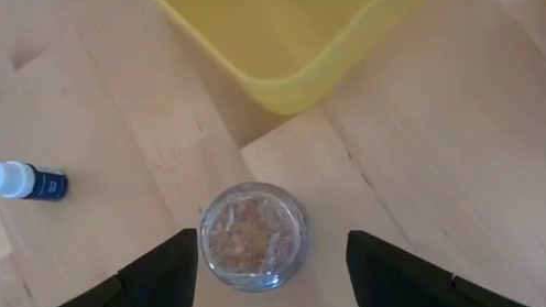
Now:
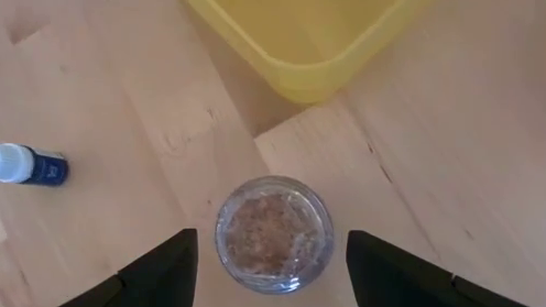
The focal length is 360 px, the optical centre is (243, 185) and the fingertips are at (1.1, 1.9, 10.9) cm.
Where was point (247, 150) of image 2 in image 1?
[234, 160]
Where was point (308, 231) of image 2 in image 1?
[282, 231]
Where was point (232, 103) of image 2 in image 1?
[219, 117]
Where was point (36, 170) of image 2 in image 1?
[37, 185]
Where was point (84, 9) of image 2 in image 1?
[81, 35]
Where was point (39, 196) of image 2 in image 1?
[40, 210]
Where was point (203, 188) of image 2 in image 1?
[193, 197]
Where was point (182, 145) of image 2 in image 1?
[173, 158]
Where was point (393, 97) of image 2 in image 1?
[369, 106]
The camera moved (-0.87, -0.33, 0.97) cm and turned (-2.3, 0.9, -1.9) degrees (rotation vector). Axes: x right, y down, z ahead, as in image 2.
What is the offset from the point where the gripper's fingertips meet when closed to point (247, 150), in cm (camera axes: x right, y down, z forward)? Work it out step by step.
Match in image 1: (234, 160)
Lens distortion: small
Without the rotation = (234, 160) rotated by (2.3, -0.9, 1.9) degrees = (229, 145)
Parallax in x = 229 - 247 = -18 px
Pixels from centre = 229 - 243 = -14 px
Depth = (focal length * move right - pixels from centre * move ahead) / parallax = (360 * (-0.87) - (-14) * 0.97) / (-18) = (-313.2 - (-13.58)) / (-18) = -299.62 / (-18) = 16.6 cm
Right of the camera = (x - centre x) * depth / focal length = (247 - 243) * 16.6 / 360 = 0.2 cm
Down from the camera = (y - centre y) * depth / focal length = (150 - 185) * 16.6 / 360 = -1.6 cm
Offset = (right, down, depth) - fingertips = (0.2, -1.6, 16.6) - (1.1, 1.9, 10.9) = (-0.9, -3.5, 5.7) cm
Is that point where the fingertips would close? no
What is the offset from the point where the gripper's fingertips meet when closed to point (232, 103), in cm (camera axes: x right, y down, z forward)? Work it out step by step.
Match in image 1: (219, 117)
Lens distortion: small
Without the rotation = (219, 117) rotated by (2.3, -0.9, 1.9) degrees = (216, 101)
Parallax in x = 216 - 232 = -16 px
Pixels from centre = 216 - 243 = -27 px
Depth = (focal length * move right - pixels from centre * move ahead) / parallax = (360 * (-0.87) - (-27) * 0.97) / (-16) = (-313.2 - (-26.19)) / (-16) = -287.01 / (-16) = 17.9 cm
Right of the camera = (x - centre x) * depth / focal length = (232 - 243) * 17.9 / 360 = -0.5 cm
Down from the camera = (y - centre y) * depth / focal length = (103 - 185) * 17.9 / 360 = -4.1 cm
Offset = (right, down, depth) - fingertips = (-0.5, -4.1, 17.9) - (1.1, 1.9, 10.9) = (-1.6, -6.0, 7.0) cm
Is that point where the fingertips would close? no
